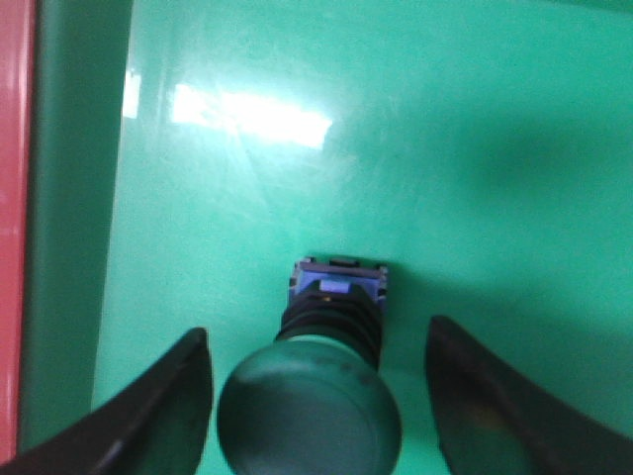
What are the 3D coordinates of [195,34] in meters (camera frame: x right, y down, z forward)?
(-0.040, -0.065, 0.167)

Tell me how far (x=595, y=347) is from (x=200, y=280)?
13.9cm

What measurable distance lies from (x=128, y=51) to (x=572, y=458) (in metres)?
0.167

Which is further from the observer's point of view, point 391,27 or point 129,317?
point 129,317

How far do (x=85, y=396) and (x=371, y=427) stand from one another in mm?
140

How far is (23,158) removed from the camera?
14.8 cm

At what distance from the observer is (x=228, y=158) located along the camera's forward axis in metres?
0.172

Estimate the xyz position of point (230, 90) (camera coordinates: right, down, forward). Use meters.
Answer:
(-0.028, -0.047, 0.168)

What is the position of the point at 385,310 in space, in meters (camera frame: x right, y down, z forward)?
(0.025, 0.030, 0.172)

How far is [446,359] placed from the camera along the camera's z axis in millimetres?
97

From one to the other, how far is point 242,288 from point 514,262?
0.095 m

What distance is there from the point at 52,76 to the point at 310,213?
0.297 ft

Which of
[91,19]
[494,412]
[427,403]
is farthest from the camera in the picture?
[427,403]

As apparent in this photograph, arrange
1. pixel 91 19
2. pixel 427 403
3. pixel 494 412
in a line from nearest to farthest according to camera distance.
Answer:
pixel 494 412
pixel 91 19
pixel 427 403

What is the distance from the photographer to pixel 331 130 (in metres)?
0.167

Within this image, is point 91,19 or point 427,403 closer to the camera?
point 91,19

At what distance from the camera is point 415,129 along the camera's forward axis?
6.45 inches

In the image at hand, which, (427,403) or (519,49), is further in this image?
(427,403)

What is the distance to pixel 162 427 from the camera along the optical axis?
0.260 feet

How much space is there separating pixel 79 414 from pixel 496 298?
0.160 m

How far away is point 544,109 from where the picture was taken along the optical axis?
15.7 cm

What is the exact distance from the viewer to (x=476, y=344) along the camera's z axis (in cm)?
9.8

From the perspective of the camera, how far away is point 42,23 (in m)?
0.143
